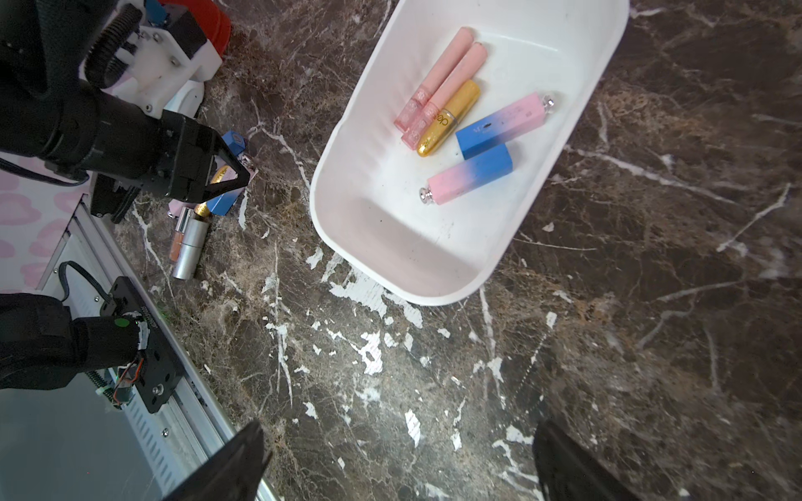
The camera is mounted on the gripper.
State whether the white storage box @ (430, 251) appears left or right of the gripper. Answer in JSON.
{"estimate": "right"}
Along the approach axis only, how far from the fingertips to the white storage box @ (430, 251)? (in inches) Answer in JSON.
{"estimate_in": 6.7}
